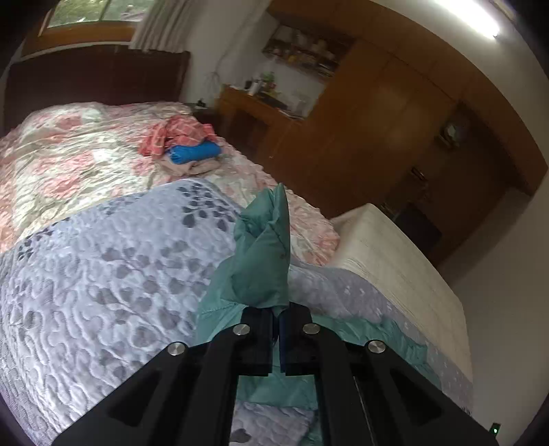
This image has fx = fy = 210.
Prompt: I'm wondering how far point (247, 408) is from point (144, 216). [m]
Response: 0.338

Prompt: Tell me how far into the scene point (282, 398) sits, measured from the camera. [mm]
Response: 229

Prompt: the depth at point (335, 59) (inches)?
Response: 81.5

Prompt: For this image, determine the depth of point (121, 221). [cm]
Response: 27.5

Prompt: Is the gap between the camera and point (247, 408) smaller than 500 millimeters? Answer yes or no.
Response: yes

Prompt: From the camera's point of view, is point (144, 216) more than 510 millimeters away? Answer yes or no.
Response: no

